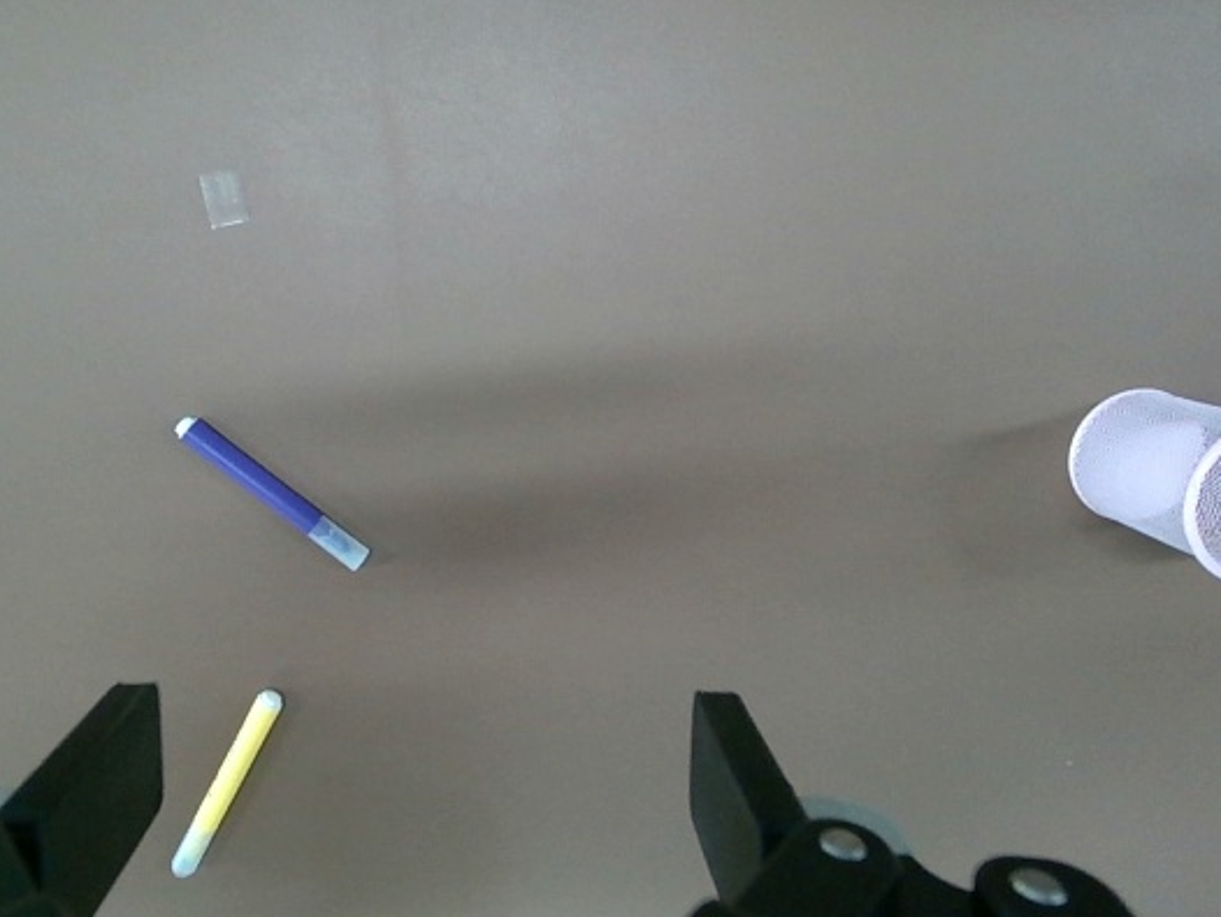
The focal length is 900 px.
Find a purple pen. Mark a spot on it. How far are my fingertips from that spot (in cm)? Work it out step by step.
Where the fingertips would meet: at (428, 710), depth: about 16.4 cm
Purple pen: at (196, 430), depth: about 51.6 cm
Ahead = object depth - fingertip depth = 51.6 - 16.4 = 35.2 cm
Right of the fingertips: about -15.6 cm
Down from the fingertips: about -2.7 cm
Straight-line distance = sqrt(ahead^2 + right^2 + down^2) = sqrt(35.2^2 + (-15.6)^2 + (-2.7)^2) = 38.6 cm
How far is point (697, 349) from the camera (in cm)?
51.9
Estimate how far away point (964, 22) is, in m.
0.490
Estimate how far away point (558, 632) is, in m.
0.547
